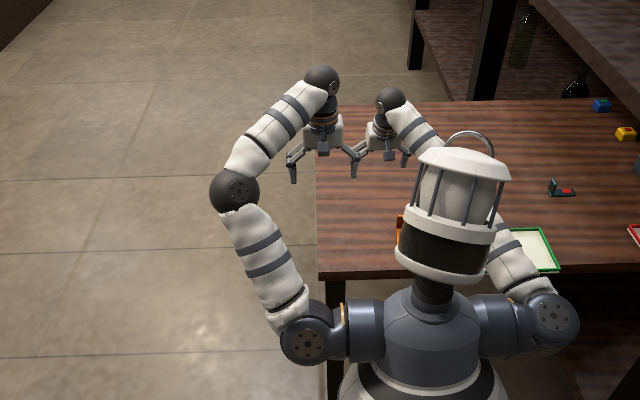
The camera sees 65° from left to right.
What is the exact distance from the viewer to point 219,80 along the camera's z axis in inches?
153.57

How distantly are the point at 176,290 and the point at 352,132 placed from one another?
3.723 ft

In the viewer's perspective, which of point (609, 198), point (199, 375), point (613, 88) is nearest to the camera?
point (613, 88)

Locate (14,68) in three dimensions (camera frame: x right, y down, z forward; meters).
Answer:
(-2.497, -1.075, 4.121)

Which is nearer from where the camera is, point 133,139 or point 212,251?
point 212,251

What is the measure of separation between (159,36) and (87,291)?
2.909 meters

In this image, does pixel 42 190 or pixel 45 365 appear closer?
pixel 45 365

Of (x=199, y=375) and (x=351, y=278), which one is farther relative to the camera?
(x=199, y=375)

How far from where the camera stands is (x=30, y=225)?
8.917 feet

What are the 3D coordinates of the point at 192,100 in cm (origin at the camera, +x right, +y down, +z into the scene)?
(-93.1, -72.6, 368.0)

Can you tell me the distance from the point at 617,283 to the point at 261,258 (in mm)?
1445

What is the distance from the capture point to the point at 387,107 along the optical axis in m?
1.117

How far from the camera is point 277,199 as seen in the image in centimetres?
283.9

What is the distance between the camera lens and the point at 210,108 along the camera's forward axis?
3591mm

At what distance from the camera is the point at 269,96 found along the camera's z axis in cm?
370.2

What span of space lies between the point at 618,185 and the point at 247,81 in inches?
111.44

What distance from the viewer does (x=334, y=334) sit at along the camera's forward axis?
89.0 centimetres

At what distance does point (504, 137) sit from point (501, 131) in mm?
40

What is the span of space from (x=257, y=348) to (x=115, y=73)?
2.853m

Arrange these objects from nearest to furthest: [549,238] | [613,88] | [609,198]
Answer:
[613,88], [549,238], [609,198]

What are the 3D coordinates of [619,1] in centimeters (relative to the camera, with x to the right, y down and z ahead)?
(93.7, -62.1, 157.7)

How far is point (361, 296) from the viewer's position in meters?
2.319

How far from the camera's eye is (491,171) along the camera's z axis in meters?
0.740
